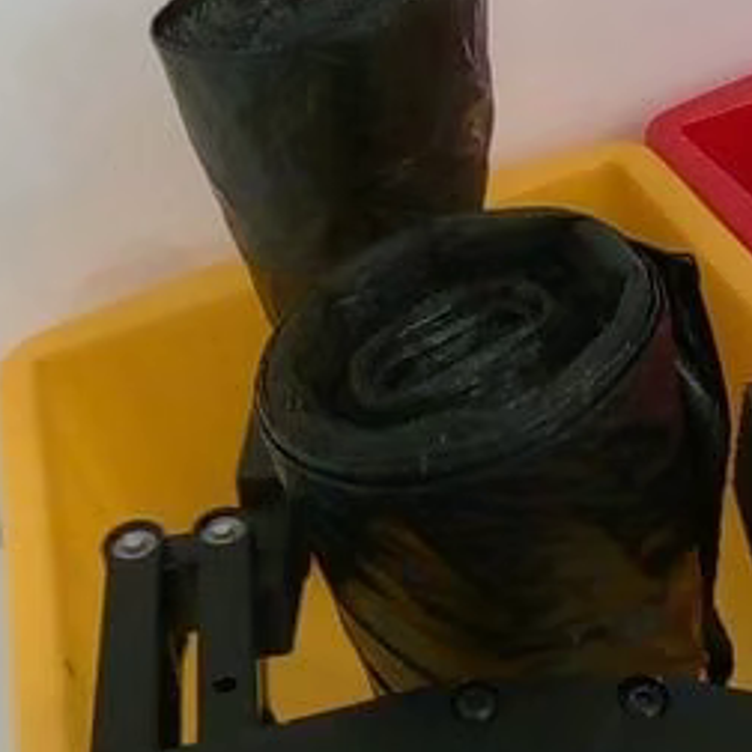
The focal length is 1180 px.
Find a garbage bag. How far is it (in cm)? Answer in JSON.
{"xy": [329, 82], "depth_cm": 18.3}
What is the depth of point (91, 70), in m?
0.278
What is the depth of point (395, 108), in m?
0.190
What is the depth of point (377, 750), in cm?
11.4
